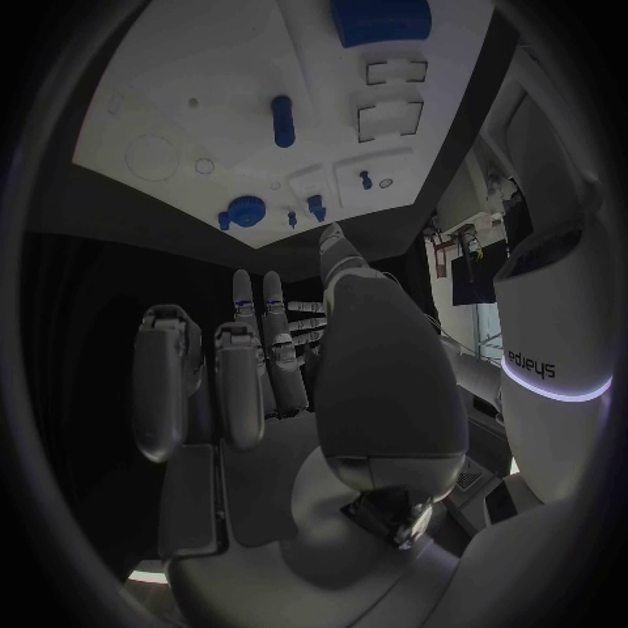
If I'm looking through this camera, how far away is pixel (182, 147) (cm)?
12.0
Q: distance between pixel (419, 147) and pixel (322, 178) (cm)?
14.2
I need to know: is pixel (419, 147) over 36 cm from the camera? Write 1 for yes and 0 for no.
0
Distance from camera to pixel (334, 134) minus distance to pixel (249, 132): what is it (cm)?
2.8
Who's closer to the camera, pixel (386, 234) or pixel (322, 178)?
pixel (322, 178)
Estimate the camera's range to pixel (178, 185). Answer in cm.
16.2
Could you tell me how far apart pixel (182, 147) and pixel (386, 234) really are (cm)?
50.4
